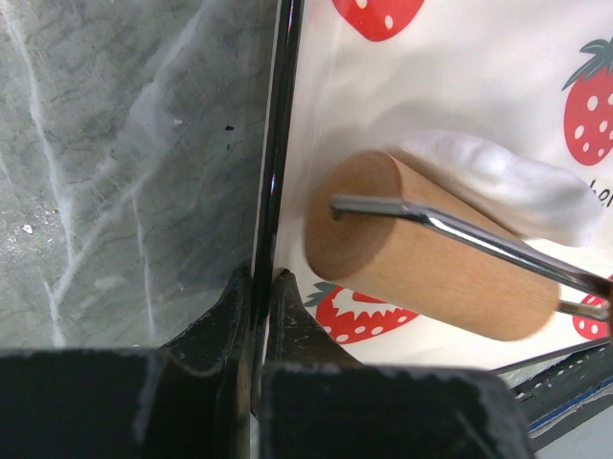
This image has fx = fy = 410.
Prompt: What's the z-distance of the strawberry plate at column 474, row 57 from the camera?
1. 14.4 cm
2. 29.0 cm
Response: 1.

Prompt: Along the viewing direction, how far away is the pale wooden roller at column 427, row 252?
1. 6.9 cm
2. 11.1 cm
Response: 2.

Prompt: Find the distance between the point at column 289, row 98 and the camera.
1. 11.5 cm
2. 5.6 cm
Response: 1.

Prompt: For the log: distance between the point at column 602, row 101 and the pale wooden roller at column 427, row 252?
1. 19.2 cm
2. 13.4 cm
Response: 2.

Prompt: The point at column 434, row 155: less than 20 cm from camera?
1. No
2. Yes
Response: 2.

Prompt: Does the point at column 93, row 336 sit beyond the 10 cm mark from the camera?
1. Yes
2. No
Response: 1.

